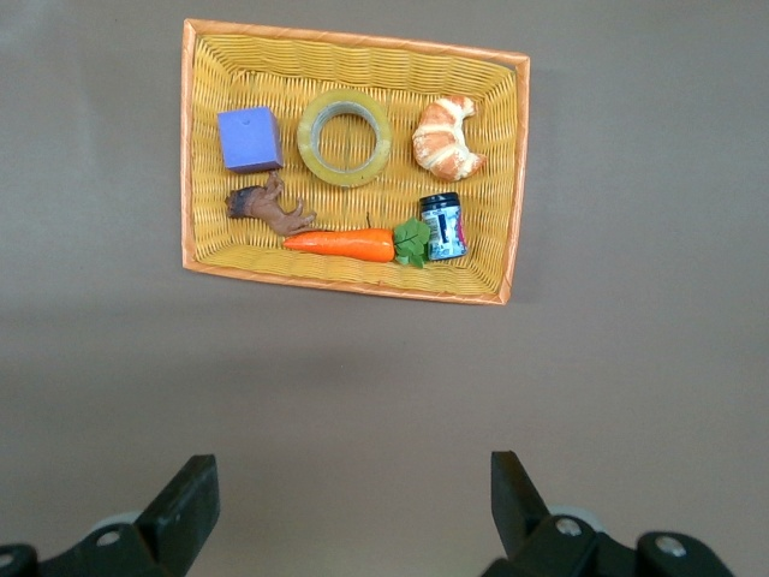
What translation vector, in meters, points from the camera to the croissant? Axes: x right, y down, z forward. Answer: (0.064, -0.165, 0.550)
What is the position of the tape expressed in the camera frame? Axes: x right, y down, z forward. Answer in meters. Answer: (-0.063, -0.224, 0.552)
